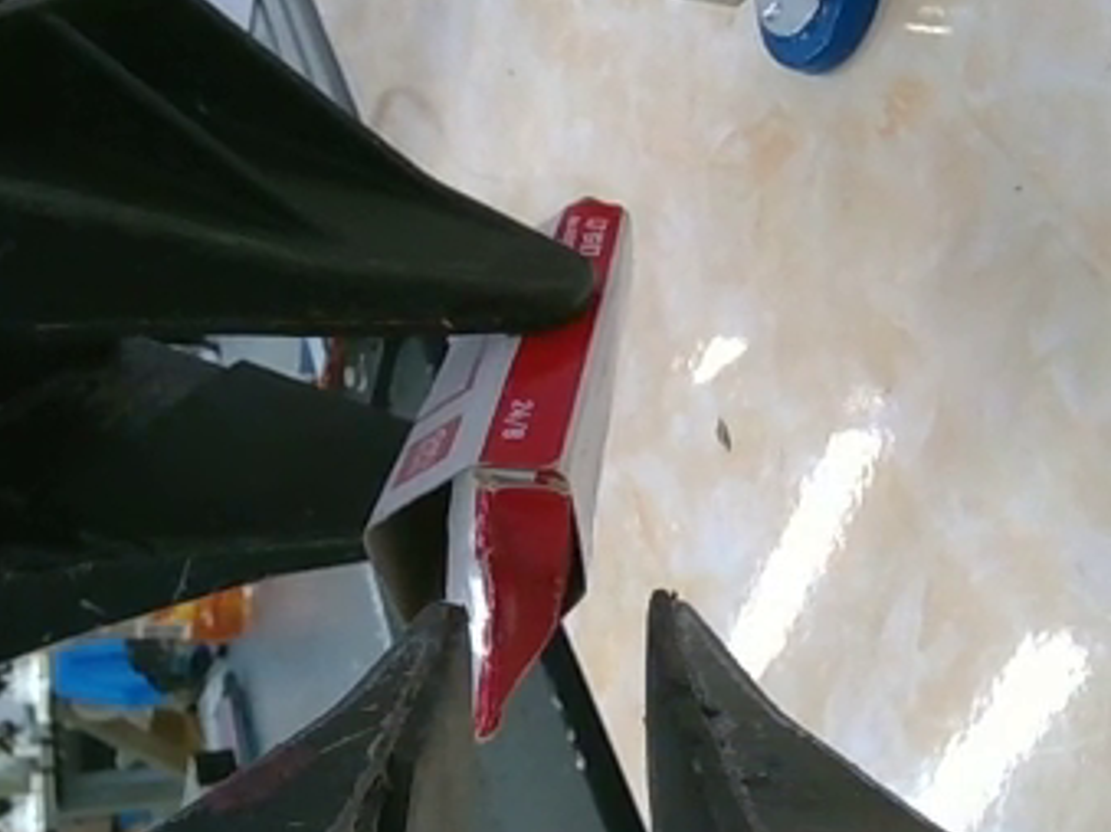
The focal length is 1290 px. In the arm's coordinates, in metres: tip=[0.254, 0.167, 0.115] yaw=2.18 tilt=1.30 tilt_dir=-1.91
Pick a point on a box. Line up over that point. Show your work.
Box: at (480, 522)
Where the gripper would land: (560, 627)
Gap right in the picture ≈ -0.001 m
Gap up in the picture ≈ 0.012 m
Picture right, in the arm's axes = (cos(yaw), sin(yaw)) = (cos(2.18), sin(2.18)) = (-0.572, 0.820)
Picture up, in the arm's axes = (-sin(yaw), cos(yaw)) = (-0.820, -0.572)
Move = gap right × picture right + gap up × picture up = -0.001 × (-0.572, 0.820) + 0.012 × (-0.820, -0.572) = (-0.009, -0.008) m
New position = tip + move = (0.254, 0.167) + (-0.009, -0.008) = (0.245, 0.159) m
Length of the move = √((-0.009)² + (-0.008)²) = 0.012 m
Lined up already (within 0.02 m)? 0.012 < 0.02, so yes
